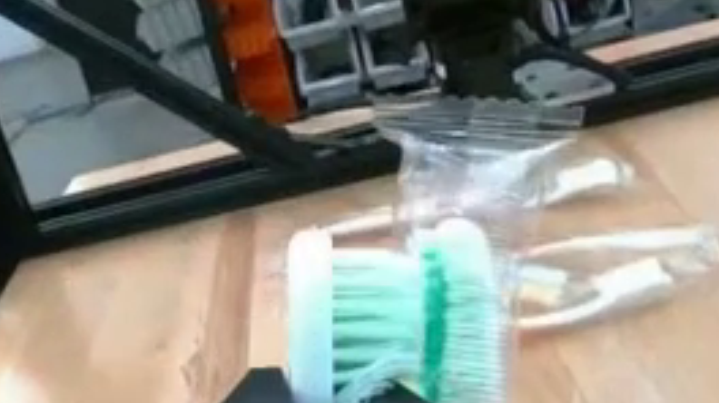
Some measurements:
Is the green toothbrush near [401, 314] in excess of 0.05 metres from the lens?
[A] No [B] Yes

[B] Yes

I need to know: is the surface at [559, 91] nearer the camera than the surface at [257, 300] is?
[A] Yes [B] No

[B] No

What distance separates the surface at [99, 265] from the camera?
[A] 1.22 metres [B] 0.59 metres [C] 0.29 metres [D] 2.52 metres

[B] 0.59 metres

